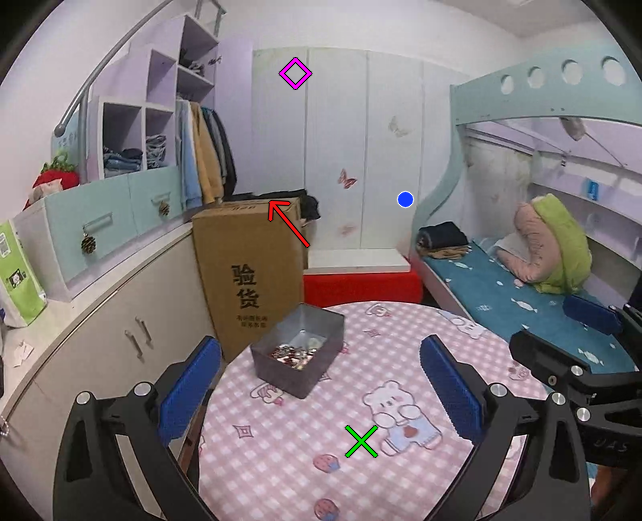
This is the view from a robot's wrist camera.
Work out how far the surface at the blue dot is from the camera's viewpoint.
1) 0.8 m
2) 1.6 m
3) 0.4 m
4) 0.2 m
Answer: 2
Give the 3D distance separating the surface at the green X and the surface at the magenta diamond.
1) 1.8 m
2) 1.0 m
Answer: 1
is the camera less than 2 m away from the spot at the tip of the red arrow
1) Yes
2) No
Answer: 1
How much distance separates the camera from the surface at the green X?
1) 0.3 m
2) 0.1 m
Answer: 1
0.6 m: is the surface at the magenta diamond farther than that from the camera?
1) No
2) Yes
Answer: 2
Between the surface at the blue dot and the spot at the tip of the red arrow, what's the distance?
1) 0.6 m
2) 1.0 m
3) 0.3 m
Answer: 2
